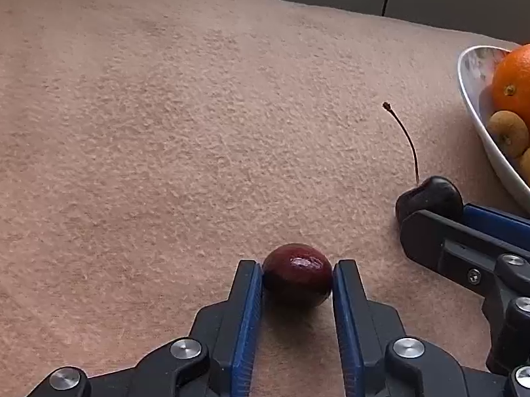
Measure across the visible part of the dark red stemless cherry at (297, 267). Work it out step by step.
Actual size ≈ 2.1 cm
Endpoints: (297, 243), (297, 308)
Apparent size = 308 - 243 = 65 px
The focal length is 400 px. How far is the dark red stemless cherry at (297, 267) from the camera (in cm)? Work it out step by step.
Depth = focal length · actual size / apparent size = 400 · 2.1 / 65 = 12.9 cm
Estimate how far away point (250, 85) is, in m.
0.193
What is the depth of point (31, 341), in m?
0.092
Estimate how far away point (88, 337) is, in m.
0.100
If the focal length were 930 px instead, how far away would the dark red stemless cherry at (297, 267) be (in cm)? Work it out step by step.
Depth = focal length · actual size / apparent size = 930 · 2.1 / 65 = 30.0 cm
